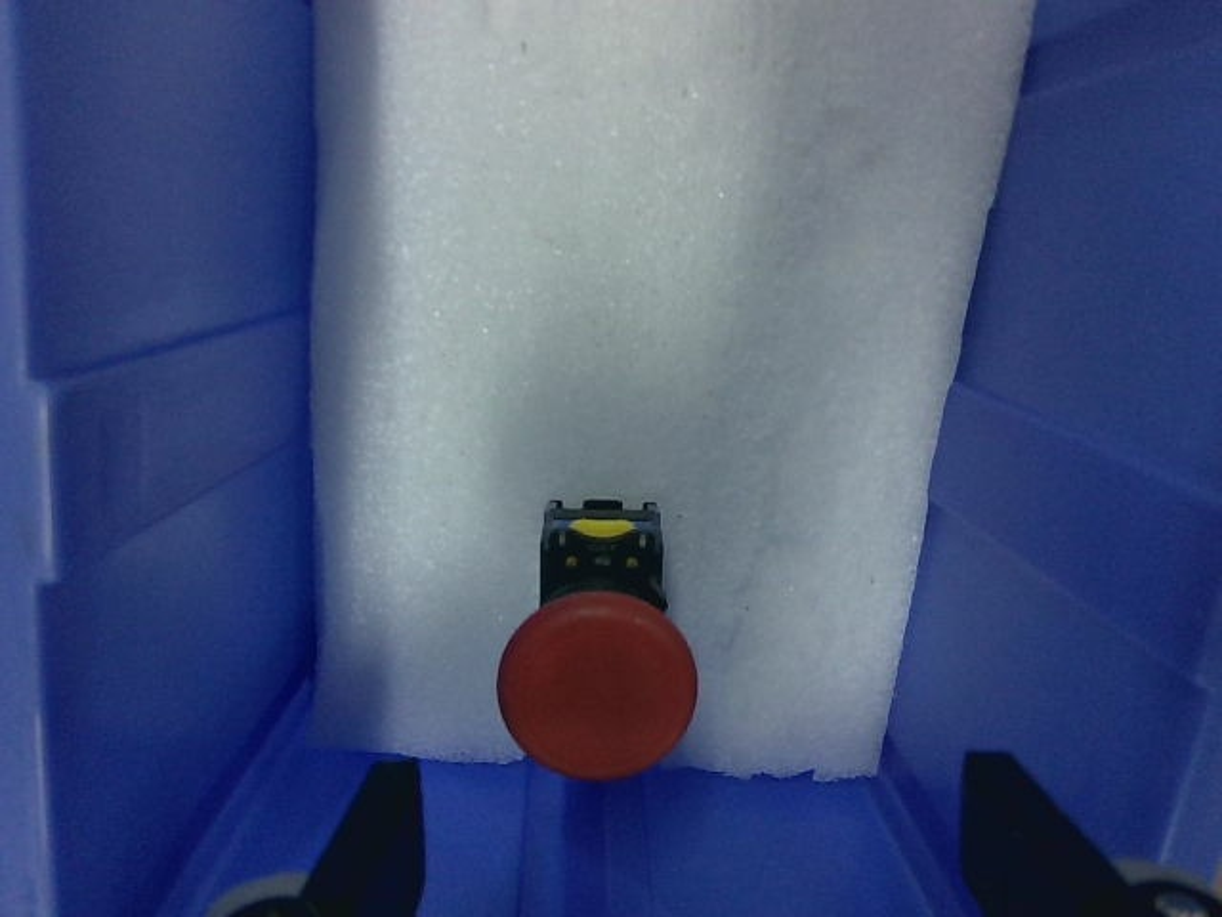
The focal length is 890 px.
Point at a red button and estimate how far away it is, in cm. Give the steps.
Location: (596, 682)
Edges: (499, 685), (695, 685)
Size in pixels = 695 − 499 = 196 px
Physical size ≈ 3.7 cm
Distance = focal length × physical size / size in pixels = 890 × 3.7 / 196 = 16.8 cm
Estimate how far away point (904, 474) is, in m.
0.24
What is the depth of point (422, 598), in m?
0.24
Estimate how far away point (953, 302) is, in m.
0.23
